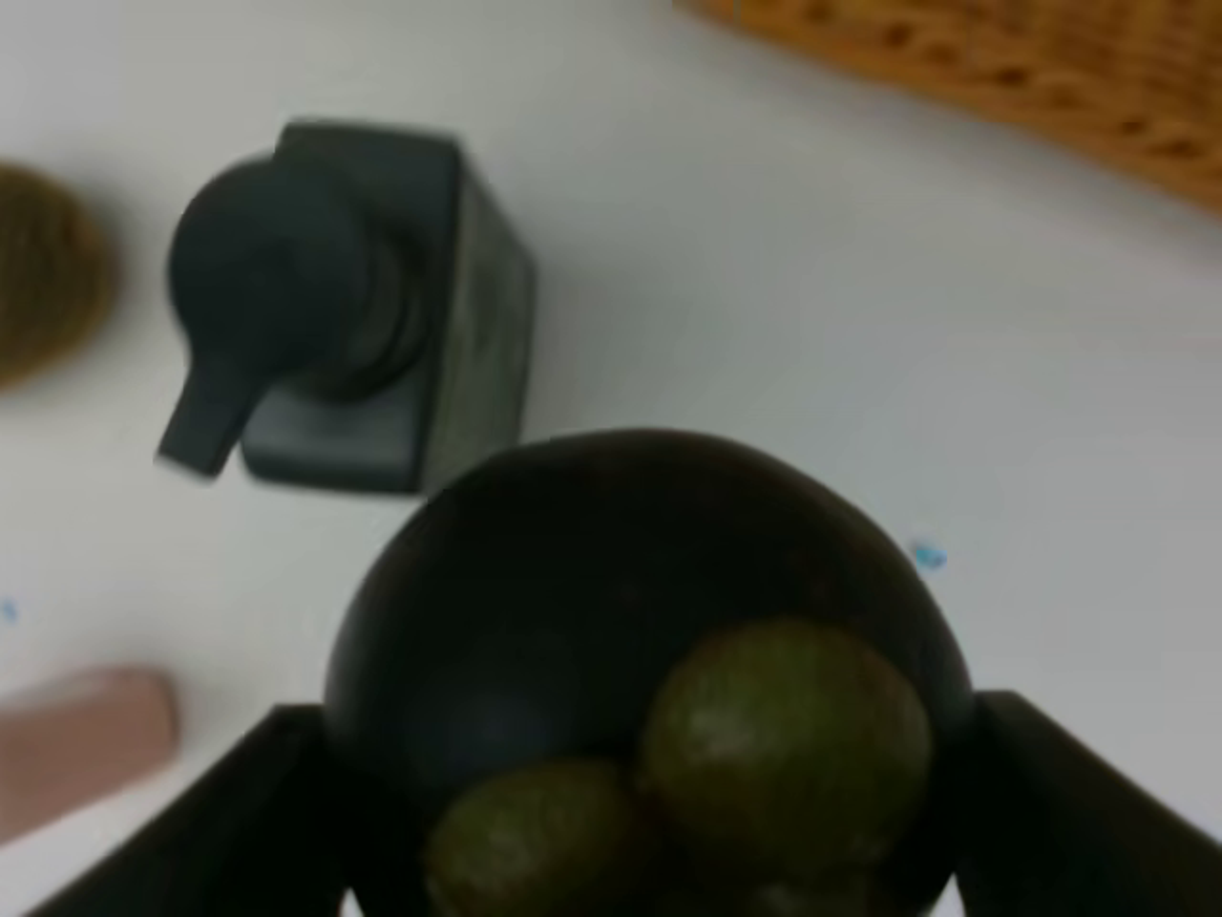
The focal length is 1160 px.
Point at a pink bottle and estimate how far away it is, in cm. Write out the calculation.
Position in the image: (90, 734)
Opposite edges: (61, 683), (96, 798)
Span in the image = sqrt((96 - 61)^2 + (798 - 683)^2) = 120 px
True span ≈ 2.9 cm
Distance = focal length * true span / span in the image = 1160 * 2.9 / 120 = 28.0 cm
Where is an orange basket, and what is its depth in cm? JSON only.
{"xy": [1028, 52], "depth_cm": 23.8}
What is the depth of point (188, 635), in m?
0.310
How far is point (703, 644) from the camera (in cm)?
9.6
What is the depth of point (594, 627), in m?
0.097
